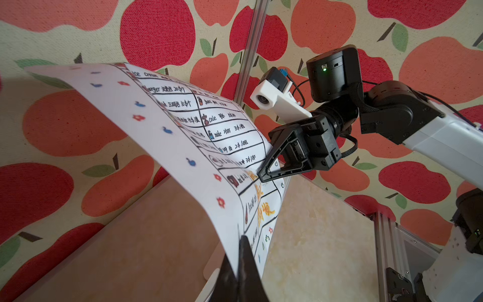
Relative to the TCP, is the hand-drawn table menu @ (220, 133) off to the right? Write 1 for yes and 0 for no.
0

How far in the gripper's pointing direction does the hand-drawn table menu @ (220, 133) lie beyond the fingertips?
4.4 inches

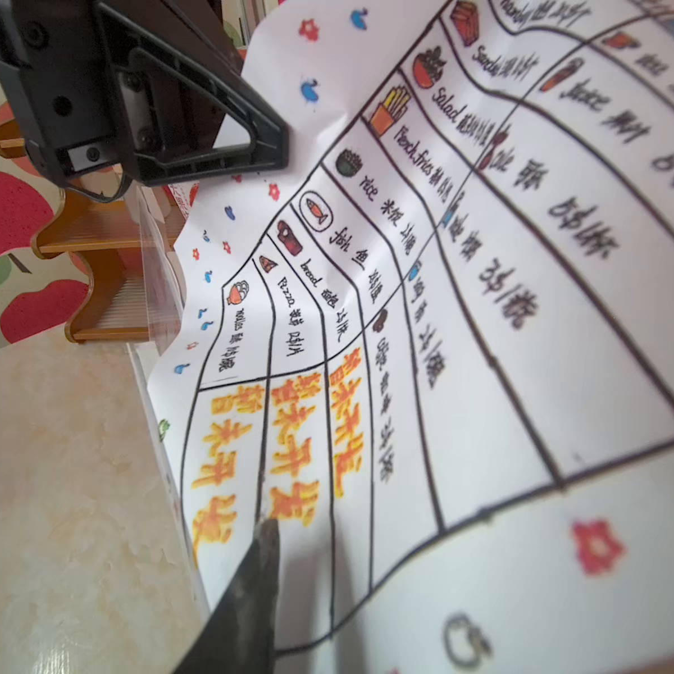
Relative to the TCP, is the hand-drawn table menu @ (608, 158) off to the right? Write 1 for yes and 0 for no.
1

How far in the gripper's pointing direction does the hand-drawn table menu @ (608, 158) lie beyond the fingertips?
0.7 inches

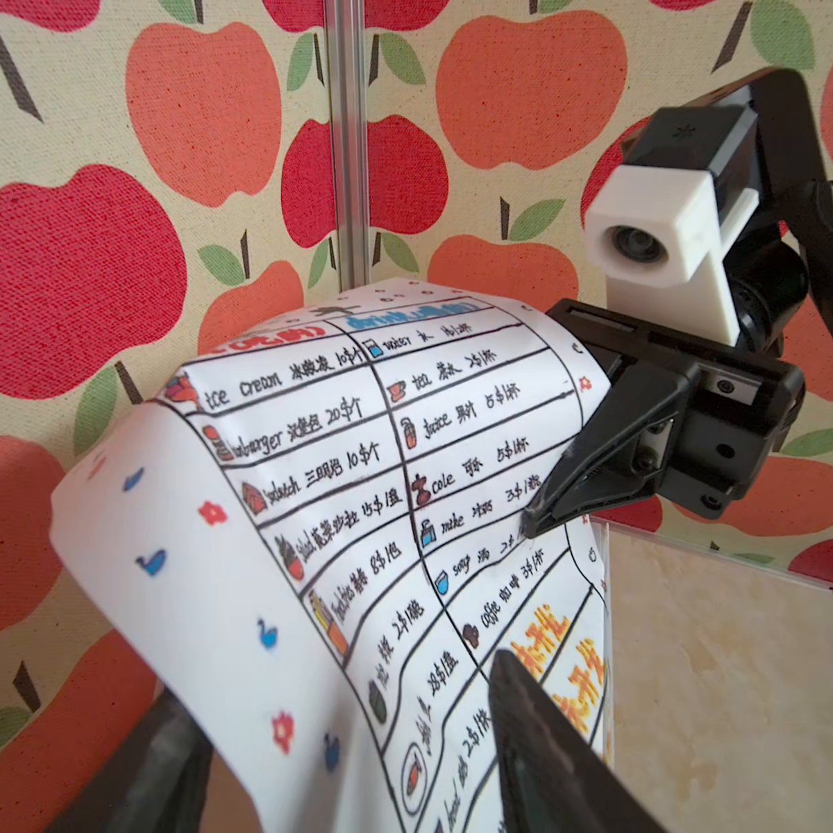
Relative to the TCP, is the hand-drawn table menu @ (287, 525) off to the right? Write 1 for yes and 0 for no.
0

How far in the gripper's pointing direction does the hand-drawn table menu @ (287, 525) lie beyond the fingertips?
1.1 inches

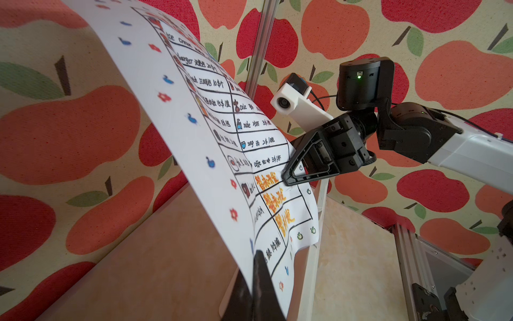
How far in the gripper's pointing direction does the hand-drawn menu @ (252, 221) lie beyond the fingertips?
0.3 inches

